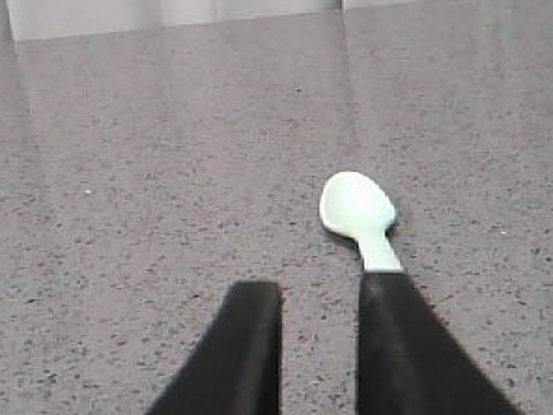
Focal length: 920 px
Question: What's the range from the camera to pixel 389,384, in millimetres? Format: JSON
Answer: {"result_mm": 96}

Question: which one is more distant pixel 75,270 or pixel 142,343
Format: JSON
Answer: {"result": "pixel 75,270"}

Question: the camera and pixel 531,356 more than 190 mm apart? Format: JSON
Answer: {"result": true}

Question: What's the distance from my viewpoint to pixel 359,144, in millimetres? Format: JSON
Answer: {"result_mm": 505}

Question: If you stretched a string from pixel 359,144 straight to pixel 531,356, how long would it be, in millimetres? Format: JSON
Answer: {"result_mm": 203}

Question: need distance pixel 389,384 to pixel 223,150
Measure in millimetres. Format: JSON
Answer: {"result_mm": 427}

Question: How far is pixel 223,150 from me, looking through this camera, in millimetres? Format: JSON
Answer: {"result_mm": 518}

Question: Depth reading at pixel 453,135, in millimetres? Format: JSON
Answer: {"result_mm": 507}

